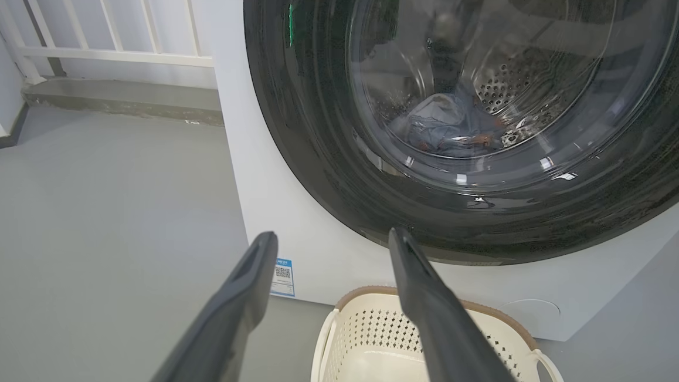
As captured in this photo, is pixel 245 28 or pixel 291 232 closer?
pixel 245 28

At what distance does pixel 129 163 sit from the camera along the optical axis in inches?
31.46

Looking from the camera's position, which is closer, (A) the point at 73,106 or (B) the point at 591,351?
(B) the point at 591,351

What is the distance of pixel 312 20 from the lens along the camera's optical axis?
250 mm

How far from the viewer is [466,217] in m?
0.33

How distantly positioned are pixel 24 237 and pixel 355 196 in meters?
0.74

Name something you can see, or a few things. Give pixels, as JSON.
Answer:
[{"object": "clothes", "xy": [447, 126]}]

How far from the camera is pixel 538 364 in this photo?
39.4 cm

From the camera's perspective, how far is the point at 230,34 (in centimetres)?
28.7

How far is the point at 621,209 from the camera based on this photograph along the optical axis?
0.28 metres

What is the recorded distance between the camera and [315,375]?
0.32 meters

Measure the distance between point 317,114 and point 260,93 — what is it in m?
0.06

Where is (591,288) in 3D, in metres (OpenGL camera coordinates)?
(0.364, -0.142, -0.399)

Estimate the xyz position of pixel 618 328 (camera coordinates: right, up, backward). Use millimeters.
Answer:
(536, -265, -523)

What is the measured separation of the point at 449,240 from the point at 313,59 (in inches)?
9.96

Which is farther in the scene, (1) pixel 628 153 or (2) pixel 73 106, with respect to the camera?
(2) pixel 73 106

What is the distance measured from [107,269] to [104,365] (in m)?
0.19

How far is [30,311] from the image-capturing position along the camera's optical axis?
46.6 cm
